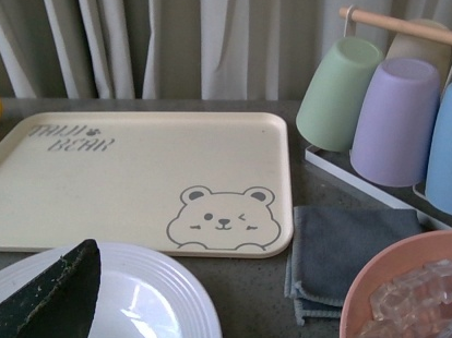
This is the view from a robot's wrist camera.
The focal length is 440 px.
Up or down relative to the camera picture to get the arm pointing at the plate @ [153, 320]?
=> down
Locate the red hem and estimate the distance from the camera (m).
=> Not found
